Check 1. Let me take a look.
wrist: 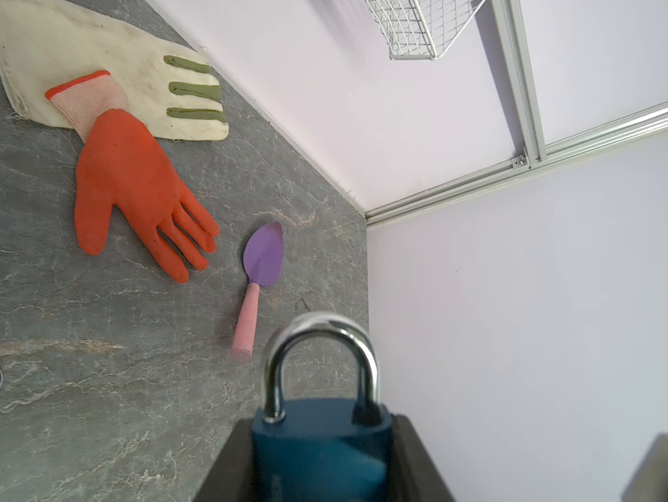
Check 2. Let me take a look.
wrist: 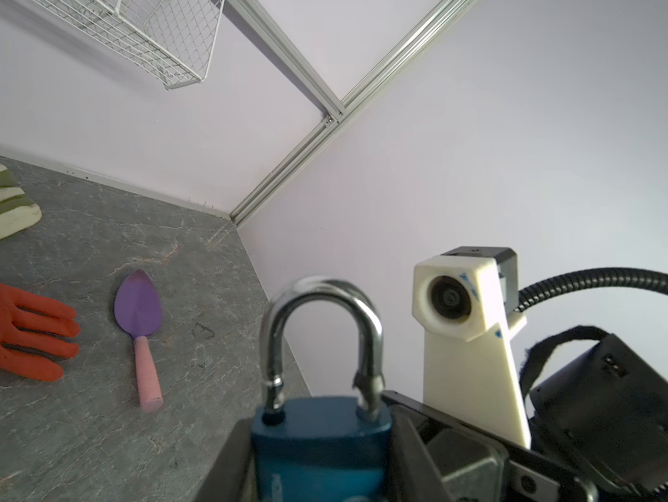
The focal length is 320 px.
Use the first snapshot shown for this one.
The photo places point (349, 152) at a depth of 71 centimeters.
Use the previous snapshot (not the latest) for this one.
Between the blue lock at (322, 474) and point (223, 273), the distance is 37 centimeters.
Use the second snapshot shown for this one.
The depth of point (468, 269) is 13 centimeters.
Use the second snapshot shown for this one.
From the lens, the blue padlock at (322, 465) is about 8 centimeters away.
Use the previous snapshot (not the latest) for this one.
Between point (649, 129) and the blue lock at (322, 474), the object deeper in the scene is point (649, 129).
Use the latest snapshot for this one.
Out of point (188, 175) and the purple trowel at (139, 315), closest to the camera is the purple trowel at (139, 315).
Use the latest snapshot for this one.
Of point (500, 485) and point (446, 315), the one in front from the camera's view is point (500, 485).
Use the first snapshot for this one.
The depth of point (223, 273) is 42 centimeters.
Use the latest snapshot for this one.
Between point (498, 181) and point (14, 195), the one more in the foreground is point (14, 195).
